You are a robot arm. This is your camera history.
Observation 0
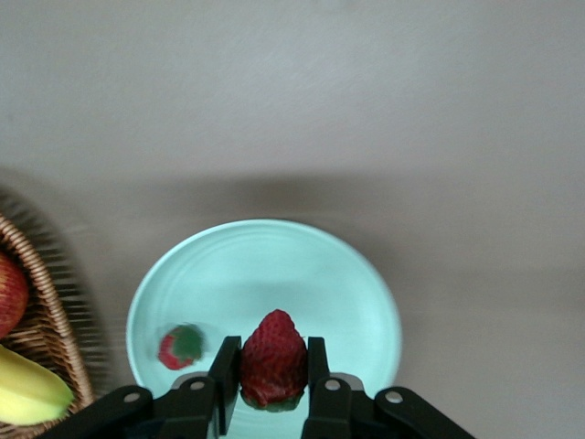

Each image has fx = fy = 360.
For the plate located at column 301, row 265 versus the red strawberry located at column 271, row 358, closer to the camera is the red strawberry.
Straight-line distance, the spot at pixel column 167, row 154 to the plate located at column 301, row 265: 12.5 cm.
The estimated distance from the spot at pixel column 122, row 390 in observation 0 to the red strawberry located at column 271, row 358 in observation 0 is 5.4 cm.
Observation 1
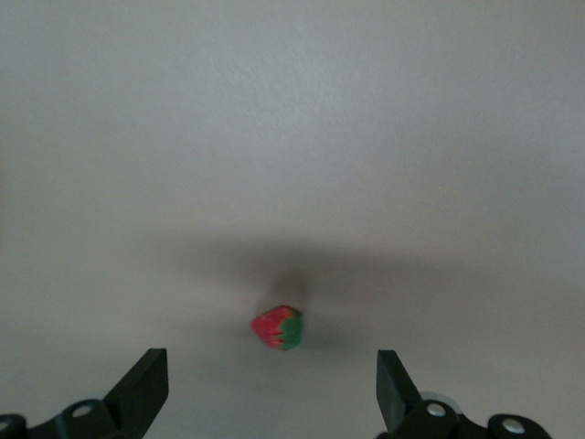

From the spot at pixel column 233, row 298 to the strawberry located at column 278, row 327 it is 4.3 cm.
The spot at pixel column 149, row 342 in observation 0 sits 26.7 cm from the camera.
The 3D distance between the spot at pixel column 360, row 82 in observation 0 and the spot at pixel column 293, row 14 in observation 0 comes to 6.1 cm.
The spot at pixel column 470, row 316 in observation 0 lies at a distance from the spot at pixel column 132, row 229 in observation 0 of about 27.1 cm.
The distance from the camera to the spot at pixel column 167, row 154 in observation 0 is 24.8 cm.
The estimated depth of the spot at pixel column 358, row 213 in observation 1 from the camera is 26.4 cm.
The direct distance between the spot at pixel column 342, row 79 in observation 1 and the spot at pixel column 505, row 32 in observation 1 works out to 11.8 cm.
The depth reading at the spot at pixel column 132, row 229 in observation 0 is 26.2 cm.
